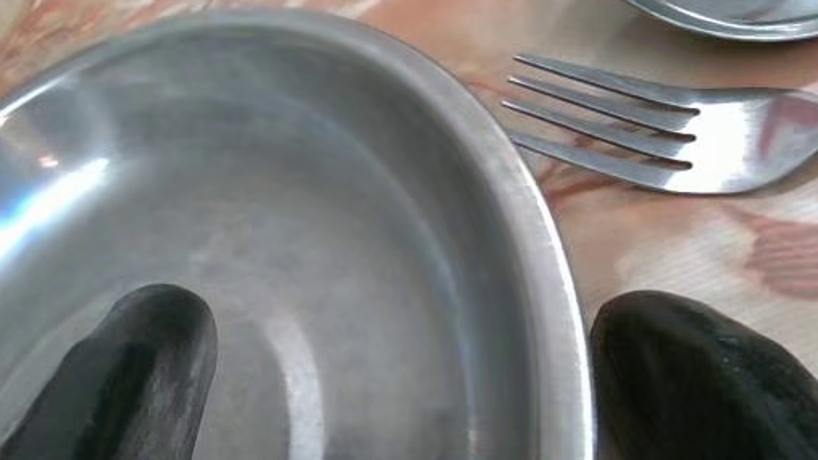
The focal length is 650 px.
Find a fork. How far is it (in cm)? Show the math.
Location: (707, 141)
Edges: (517, 112), (817, 152)
Span in the image = sqrt((817 - 517)^2 + (152 - 112)^2) = 303 px
Real span ≈ 5.2 cm
Depth = focal length * real span / span in the image = 650 * 5.2 / 303 = 11.2 cm
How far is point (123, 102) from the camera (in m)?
0.16
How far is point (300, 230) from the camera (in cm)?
13.9
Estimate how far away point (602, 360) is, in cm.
9.7
